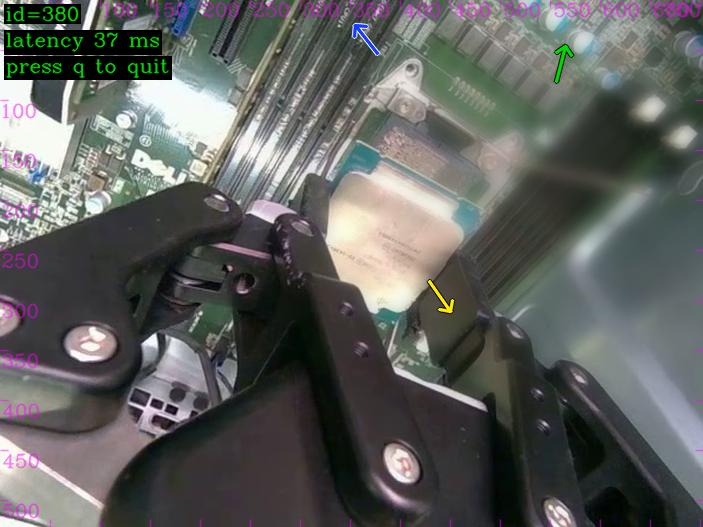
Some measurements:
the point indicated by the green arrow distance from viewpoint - 18.7 cm
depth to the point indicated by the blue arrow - 18.2 cm
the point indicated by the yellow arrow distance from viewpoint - 13.7 cm
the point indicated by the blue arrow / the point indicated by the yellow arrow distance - 12.0 cm
